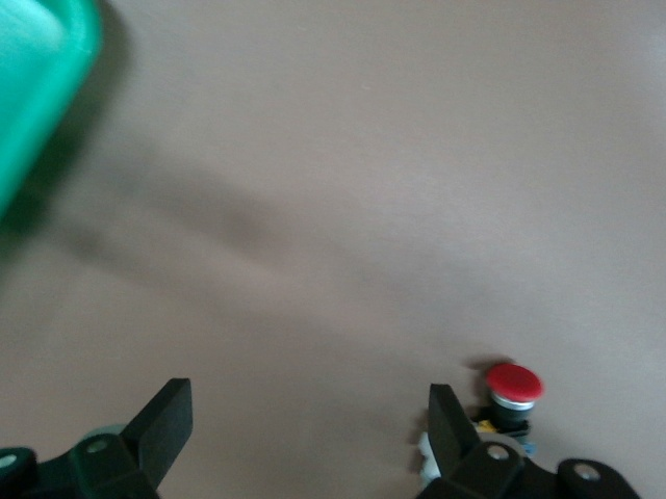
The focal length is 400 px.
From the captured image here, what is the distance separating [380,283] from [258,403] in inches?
4.79

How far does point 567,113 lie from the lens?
0.861 ft

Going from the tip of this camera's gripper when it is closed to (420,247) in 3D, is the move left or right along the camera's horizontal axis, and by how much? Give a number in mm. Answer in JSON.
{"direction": "right", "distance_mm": 67}

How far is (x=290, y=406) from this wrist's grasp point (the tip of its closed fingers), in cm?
13.7

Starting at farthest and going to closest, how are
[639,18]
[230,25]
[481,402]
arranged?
[481,402] > [639,18] > [230,25]

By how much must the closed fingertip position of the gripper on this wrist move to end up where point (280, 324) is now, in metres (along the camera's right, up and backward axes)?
(-0.027, 0.015, -0.106)

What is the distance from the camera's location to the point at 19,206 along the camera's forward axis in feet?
0.728

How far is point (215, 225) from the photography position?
24.4cm

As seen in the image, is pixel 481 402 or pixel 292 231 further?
pixel 481 402

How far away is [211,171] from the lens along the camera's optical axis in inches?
9.24

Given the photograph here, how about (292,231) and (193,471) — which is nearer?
(292,231)

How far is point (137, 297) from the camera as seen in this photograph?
24.8 cm

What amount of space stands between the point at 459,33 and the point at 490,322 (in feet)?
0.646

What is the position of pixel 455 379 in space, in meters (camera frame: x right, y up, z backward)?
(0.091, -0.097, -0.309)

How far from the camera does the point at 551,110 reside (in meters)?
0.260

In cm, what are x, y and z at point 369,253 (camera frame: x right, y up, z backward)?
(2.2, 0.1, -26.7)

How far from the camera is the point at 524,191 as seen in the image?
0.273 meters

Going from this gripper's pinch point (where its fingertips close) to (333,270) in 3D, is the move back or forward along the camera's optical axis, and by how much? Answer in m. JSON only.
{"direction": "forward", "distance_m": 0.102}

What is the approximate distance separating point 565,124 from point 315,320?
8.32 inches

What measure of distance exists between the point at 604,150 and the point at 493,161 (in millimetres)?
82

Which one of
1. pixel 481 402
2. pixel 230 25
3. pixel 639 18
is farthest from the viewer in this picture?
pixel 481 402

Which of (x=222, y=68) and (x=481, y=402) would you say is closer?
(x=222, y=68)

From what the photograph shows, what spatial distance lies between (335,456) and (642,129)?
12.76 inches

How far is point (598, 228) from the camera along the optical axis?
0.292m

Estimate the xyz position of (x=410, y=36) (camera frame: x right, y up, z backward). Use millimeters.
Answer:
(43, 126, -233)

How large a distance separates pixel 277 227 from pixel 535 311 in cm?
20.3

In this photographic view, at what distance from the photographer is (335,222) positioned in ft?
0.843
